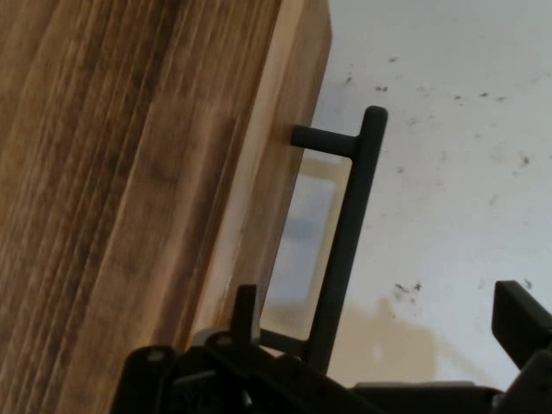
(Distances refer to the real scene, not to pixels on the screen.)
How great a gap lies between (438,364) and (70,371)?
22.9cm

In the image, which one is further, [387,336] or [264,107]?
[387,336]

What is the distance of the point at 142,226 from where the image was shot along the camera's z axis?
264 mm

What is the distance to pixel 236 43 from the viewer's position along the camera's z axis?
276 mm

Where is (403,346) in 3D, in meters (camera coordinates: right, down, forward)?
(0.086, 0.094, 0.359)

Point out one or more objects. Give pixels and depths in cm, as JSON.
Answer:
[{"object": "handle", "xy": [346, 234], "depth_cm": 31.2}]

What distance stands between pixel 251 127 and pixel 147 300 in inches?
4.00

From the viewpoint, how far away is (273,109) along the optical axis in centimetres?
28.5

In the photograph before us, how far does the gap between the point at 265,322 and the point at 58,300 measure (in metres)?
0.157

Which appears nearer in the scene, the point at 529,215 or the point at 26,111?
the point at 26,111

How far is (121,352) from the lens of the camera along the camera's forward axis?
0.831 ft

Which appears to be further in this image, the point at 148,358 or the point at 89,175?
the point at 89,175

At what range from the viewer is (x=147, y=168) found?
0.270 metres

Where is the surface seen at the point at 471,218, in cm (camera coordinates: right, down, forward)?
(13.5, 0.8, 36.9)

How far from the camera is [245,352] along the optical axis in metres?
0.121

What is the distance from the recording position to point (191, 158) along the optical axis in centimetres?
26.7

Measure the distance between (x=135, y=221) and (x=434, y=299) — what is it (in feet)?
0.691

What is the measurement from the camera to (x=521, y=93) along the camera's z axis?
0.381 metres
